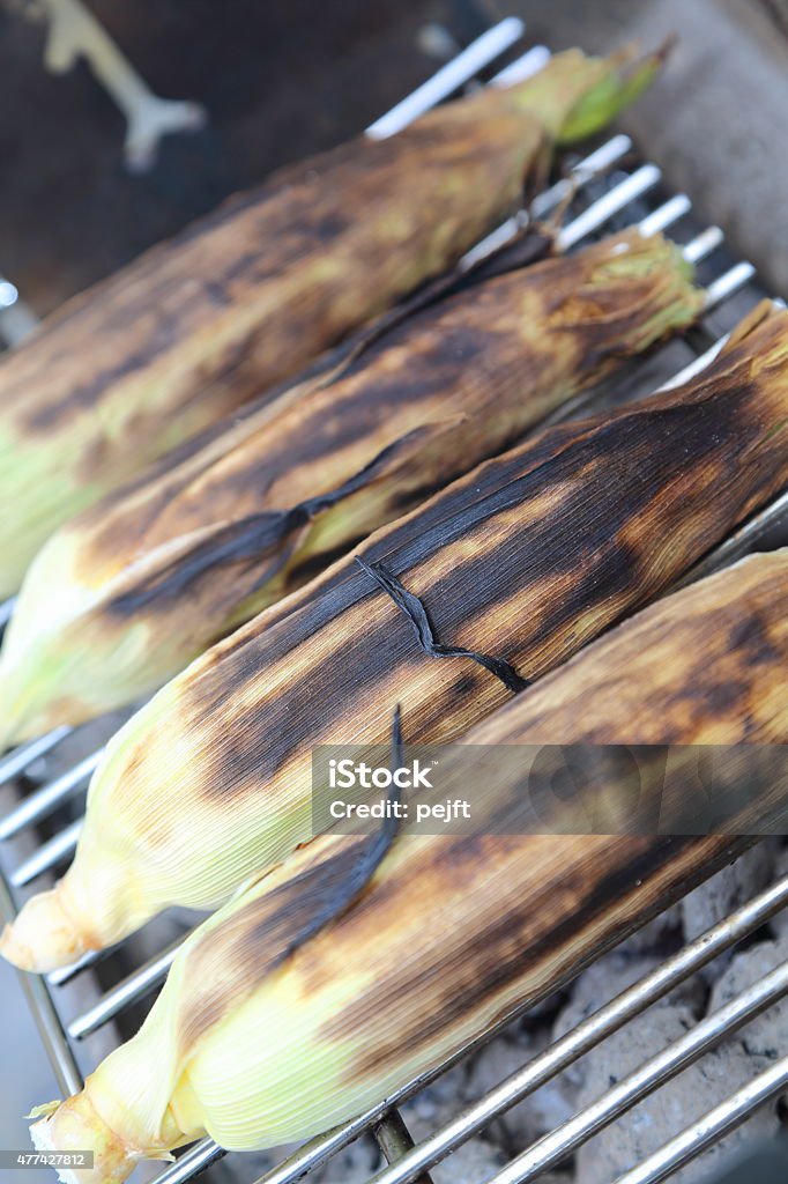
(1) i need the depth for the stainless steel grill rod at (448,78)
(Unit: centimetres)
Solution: I'd say 61.8 cm.
